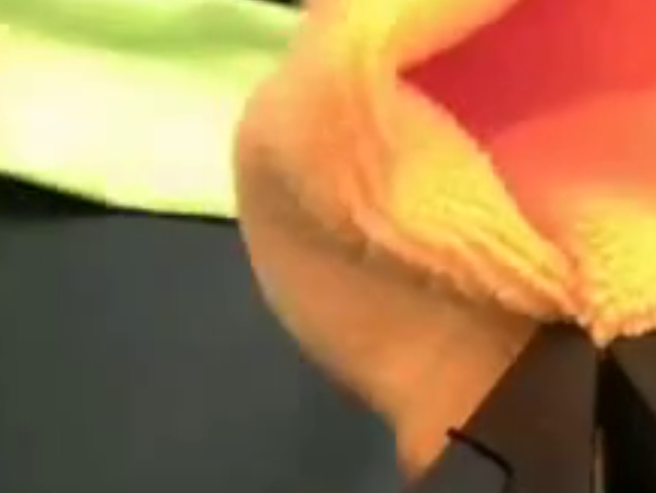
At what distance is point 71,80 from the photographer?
479mm

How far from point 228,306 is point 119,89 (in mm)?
153

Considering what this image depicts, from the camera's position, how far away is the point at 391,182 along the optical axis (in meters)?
0.12

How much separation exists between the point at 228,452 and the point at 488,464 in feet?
0.85

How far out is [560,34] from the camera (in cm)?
13.8

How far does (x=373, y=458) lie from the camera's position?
0.32m

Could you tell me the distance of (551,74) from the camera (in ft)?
0.46

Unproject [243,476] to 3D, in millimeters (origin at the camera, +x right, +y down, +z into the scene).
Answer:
(-24, 70, 314)

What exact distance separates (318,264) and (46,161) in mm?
309

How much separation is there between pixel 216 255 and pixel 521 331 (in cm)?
29.4

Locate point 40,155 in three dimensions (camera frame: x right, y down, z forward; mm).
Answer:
(-114, -38, 422)

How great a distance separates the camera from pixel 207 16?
517 millimetres

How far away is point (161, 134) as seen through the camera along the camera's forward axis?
0.46 meters

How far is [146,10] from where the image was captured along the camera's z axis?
51.7cm

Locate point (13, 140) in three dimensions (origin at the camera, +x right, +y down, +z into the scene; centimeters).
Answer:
(-12.5, -4.4, 42.5)

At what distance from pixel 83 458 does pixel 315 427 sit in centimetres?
7.1

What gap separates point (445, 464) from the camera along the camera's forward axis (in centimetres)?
7.1
